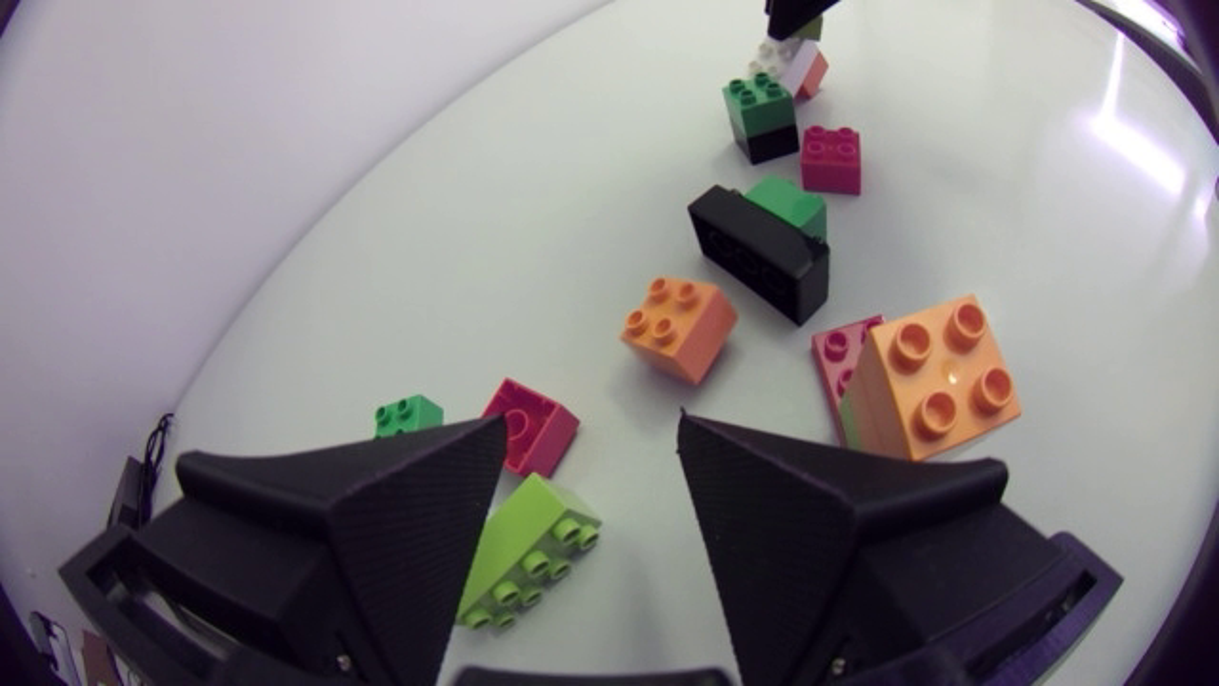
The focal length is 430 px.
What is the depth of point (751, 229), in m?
0.159
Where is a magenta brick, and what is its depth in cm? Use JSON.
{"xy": [530, 427], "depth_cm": 16.4}
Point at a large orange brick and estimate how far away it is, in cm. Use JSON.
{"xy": [934, 376], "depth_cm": 6.8}
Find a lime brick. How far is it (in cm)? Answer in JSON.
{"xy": [528, 553], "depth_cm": 12.3}
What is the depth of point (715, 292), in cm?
15.5
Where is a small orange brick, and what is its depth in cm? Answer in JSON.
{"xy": [679, 326], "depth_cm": 15.3}
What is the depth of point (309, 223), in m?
0.512
